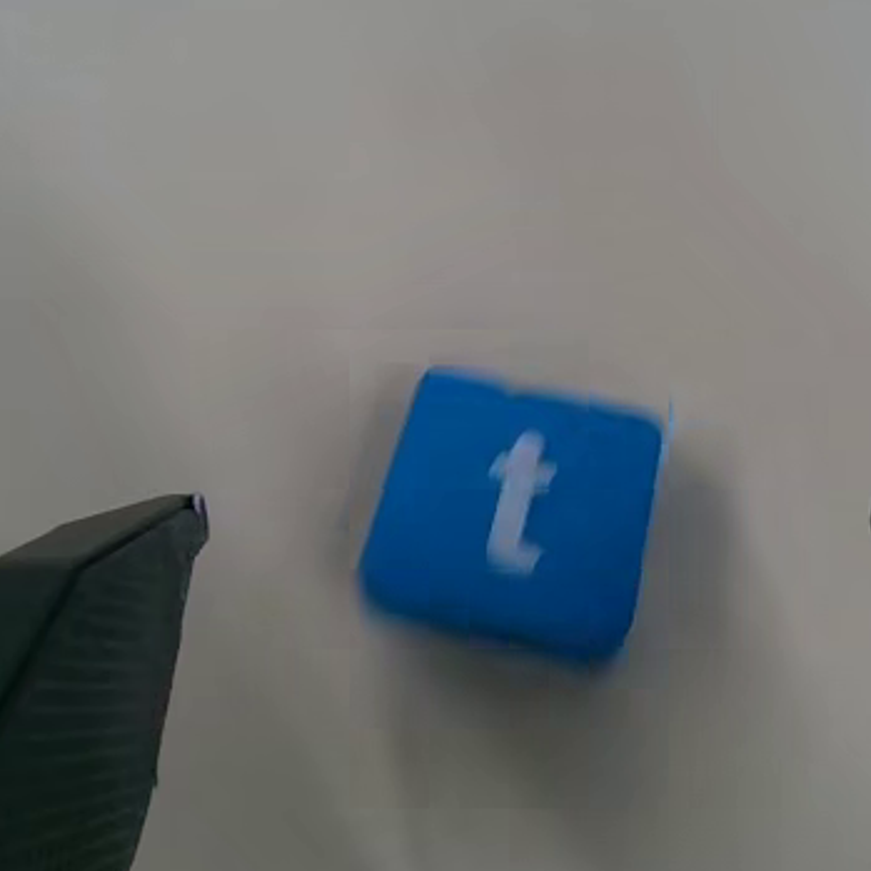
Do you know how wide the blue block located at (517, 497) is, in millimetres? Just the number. 30
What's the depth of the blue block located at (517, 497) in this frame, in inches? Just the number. 4.5
